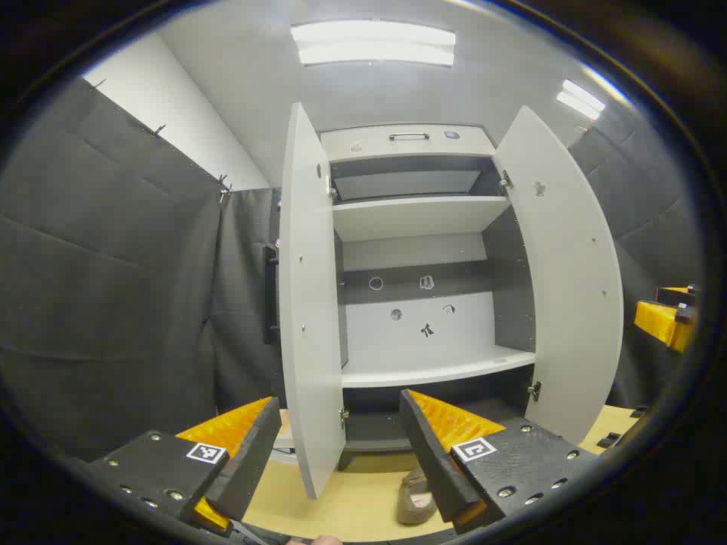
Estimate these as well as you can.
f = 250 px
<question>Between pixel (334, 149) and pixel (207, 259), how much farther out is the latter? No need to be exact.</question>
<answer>50 cm</answer>
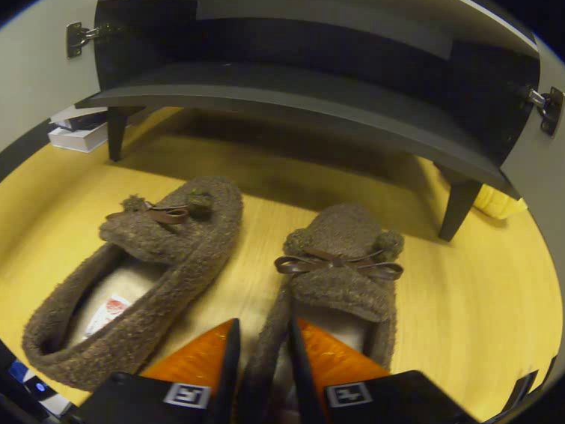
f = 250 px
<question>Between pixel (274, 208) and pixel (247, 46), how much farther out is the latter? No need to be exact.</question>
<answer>10 cm</answer>
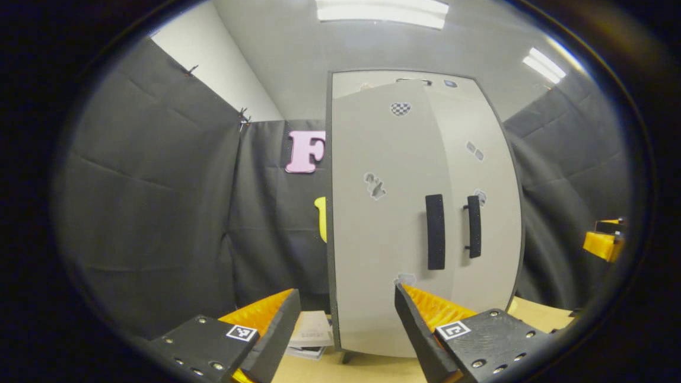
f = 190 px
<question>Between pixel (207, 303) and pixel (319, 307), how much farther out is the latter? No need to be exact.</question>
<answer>34 cm</answer>
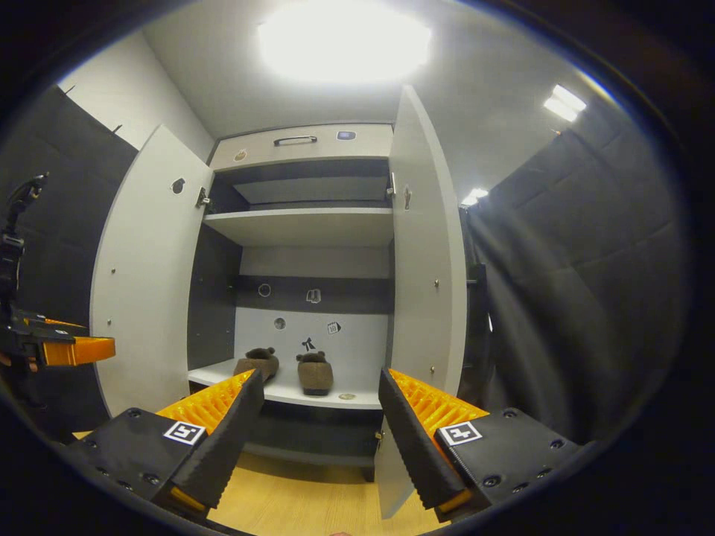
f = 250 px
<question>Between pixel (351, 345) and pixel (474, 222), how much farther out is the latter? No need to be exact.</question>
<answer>66 cm</answer>
